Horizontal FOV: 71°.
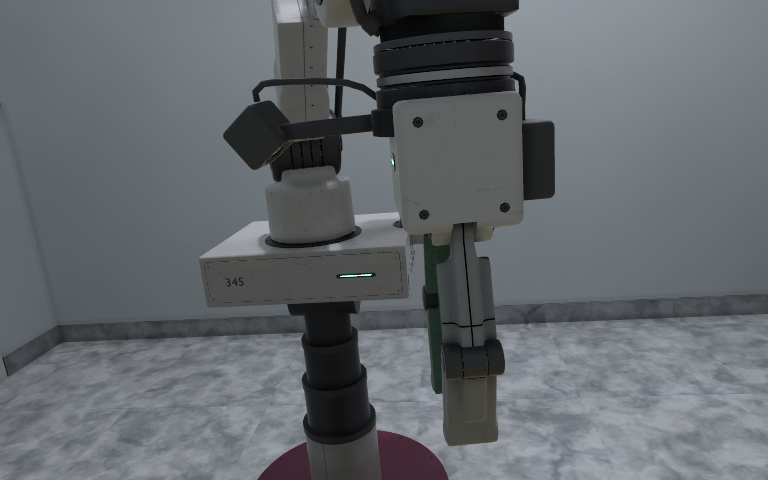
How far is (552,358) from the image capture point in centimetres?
231.4

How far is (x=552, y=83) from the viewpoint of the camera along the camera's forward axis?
2.395 m

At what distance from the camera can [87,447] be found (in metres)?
1.970

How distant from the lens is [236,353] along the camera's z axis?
8.661ft

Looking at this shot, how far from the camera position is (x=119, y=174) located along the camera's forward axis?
270.4cm

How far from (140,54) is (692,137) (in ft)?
8.392

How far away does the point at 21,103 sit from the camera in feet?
8.727

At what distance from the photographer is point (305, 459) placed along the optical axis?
137.6 centimetres

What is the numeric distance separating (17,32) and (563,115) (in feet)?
8.521

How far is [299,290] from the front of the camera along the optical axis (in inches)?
38.52

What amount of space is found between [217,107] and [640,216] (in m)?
2.054

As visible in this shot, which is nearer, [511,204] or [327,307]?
[511,204]

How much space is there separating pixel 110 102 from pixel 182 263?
0.857 metres

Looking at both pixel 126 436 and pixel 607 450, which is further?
pixel 126 436

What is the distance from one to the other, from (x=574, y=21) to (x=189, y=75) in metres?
1.761

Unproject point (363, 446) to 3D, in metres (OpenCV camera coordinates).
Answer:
(-0.044, 0.445, 1.161)

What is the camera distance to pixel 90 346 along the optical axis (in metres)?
2.884

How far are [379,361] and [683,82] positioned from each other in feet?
5.933

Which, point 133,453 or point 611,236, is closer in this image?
point 133,453

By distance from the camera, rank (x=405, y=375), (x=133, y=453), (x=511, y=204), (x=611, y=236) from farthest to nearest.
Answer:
(x=611, y=236), (x=405, y=375), (x=133, y=453), (x=511, y=204)

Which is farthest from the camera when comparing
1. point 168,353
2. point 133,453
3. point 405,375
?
point 168,353

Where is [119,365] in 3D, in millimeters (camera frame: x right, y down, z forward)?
(-1287, 611, 2623)

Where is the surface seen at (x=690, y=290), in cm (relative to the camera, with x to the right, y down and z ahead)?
(146.1, 24.1, 256.9)
